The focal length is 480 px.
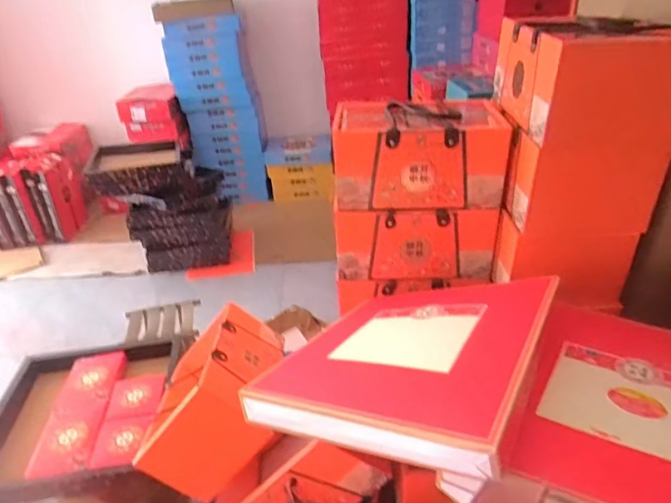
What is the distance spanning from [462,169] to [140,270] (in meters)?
2.053

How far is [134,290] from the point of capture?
256.5 cm

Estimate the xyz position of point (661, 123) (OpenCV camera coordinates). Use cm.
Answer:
(59.3, -23.3, 88.1)

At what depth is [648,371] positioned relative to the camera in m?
0.789

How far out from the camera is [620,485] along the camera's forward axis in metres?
0.719

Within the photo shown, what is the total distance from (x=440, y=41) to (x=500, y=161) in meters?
1.934

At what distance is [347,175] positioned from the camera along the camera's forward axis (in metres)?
1.036

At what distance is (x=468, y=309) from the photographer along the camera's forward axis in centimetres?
89.0

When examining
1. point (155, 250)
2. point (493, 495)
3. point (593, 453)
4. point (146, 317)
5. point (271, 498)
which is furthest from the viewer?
point (155, 250)

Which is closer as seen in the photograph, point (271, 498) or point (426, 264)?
point (271, 498)

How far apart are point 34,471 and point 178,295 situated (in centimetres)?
163.3

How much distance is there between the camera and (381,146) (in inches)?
39.21

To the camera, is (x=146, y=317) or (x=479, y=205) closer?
(x=479, y=205)

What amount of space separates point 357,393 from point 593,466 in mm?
372

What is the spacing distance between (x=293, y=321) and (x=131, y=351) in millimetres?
829

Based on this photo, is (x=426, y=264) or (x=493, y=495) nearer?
(x=493, y=495)

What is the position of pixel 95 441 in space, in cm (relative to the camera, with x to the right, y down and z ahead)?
(-54.8, 43.4, 110.1)

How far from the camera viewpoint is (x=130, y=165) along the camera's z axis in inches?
89.36

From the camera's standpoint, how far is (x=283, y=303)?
2531 millimetres

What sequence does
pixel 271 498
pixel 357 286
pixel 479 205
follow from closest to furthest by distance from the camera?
pixel 271 498 < pixel 479 205 < pixel 357 286

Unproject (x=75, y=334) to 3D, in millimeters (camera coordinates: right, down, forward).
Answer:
(-1240, 396, 2296)

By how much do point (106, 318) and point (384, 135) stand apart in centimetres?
194.5

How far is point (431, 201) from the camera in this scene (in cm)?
105.0
